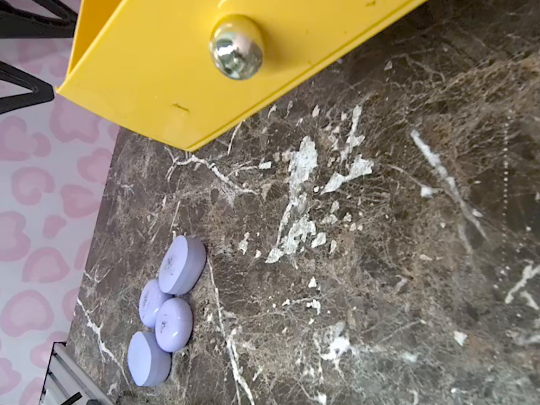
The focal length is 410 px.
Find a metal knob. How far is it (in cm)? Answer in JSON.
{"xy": [235, 44], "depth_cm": 16.0}
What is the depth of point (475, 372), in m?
0.216
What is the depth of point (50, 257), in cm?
68.2
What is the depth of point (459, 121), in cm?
25.0
